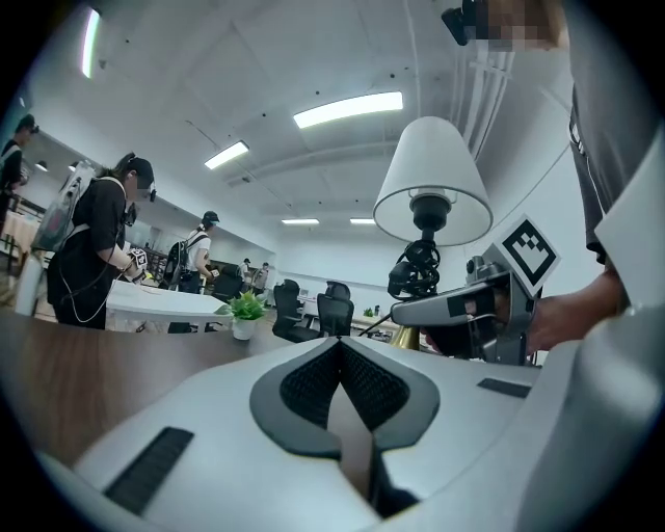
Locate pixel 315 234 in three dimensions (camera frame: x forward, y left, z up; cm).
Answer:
(523.5, 64.3, 100.6)

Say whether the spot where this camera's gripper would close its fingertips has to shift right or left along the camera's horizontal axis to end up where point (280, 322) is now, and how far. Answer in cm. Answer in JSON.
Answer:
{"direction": "left", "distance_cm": 66.6}

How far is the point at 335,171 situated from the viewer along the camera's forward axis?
9.586ft

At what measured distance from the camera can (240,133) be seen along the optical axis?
6.956 ft

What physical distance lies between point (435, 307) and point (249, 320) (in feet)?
2.332

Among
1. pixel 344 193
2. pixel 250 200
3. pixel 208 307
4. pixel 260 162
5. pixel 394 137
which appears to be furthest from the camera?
pixel 250 200

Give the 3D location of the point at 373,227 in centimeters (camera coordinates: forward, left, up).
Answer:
(443.8, -114.3, 107.8)

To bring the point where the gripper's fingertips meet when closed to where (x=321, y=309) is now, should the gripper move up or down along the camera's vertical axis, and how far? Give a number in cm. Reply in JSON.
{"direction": "down", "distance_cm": 41.2}

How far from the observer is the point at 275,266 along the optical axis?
5465mm

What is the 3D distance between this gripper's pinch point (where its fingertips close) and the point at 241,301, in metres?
0.682

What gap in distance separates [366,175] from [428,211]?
3206 millimetres

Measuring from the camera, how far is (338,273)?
4.773 m

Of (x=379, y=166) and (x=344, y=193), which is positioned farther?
(x=344, y=193)

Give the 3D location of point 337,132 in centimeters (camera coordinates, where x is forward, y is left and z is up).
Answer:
(205.1, -4.5, 207.8)

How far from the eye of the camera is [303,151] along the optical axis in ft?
8.261

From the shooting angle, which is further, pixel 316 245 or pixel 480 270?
pixel 316 245

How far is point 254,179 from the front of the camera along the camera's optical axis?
9.529 ft

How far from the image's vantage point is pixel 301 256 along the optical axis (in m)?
5.233

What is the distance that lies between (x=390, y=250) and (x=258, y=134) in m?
4.234

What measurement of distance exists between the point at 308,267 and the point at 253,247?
94.79 inches

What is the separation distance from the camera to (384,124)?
5.765 ft

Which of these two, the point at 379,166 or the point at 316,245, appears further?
the point at 316,245

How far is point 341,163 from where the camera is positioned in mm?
2487

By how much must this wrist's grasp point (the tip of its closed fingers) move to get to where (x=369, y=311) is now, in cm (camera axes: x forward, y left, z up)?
(228.7, -54.7, -69.8)

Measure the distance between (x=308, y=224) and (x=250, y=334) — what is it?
15.490 feet

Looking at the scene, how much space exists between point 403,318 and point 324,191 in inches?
155.66

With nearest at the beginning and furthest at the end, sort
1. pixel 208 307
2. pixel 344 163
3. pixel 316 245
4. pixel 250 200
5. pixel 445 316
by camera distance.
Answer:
pixel 445 316, pixel 208 307, pixel 344 163, pixel 250 200, pixel 316 245
